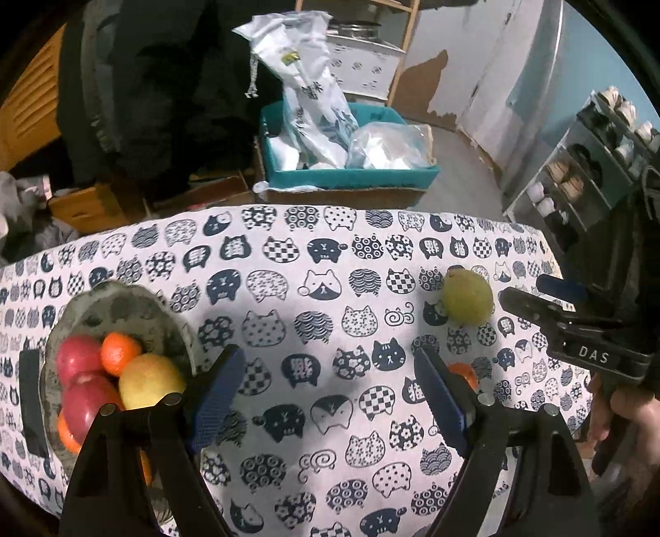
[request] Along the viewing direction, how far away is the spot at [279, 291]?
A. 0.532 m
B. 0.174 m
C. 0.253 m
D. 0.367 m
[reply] C
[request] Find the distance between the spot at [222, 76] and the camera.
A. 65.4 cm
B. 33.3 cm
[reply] B
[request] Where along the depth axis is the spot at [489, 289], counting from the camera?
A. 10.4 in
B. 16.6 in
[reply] A
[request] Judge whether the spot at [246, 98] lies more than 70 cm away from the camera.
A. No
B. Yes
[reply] A
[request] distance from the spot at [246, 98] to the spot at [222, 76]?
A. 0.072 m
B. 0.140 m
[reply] A
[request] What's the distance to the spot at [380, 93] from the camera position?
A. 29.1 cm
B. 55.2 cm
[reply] B
